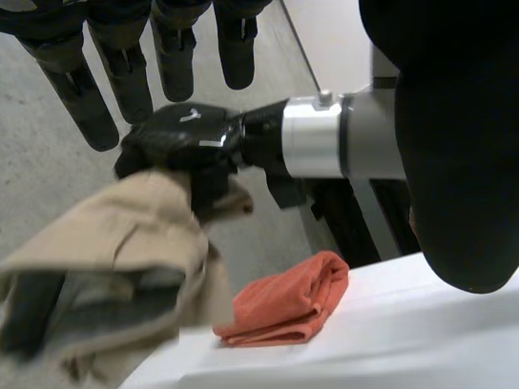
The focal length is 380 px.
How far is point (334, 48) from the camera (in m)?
2.346
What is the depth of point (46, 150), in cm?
76.8
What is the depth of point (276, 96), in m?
1.918
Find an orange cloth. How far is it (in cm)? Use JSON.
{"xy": [286, 300], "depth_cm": 58.8}
